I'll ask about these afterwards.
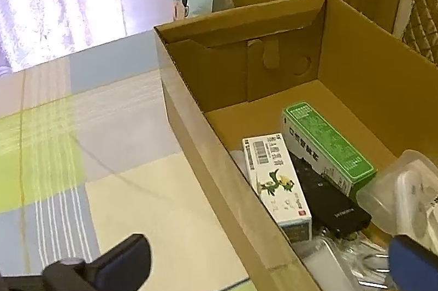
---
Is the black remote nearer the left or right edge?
right
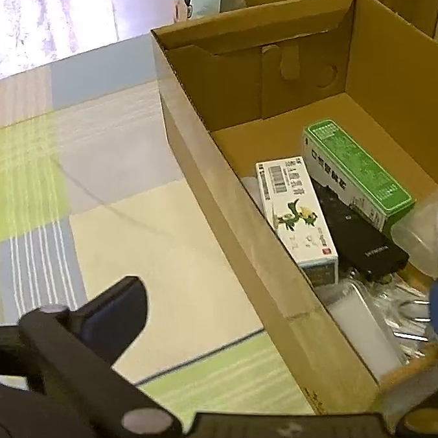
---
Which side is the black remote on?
right
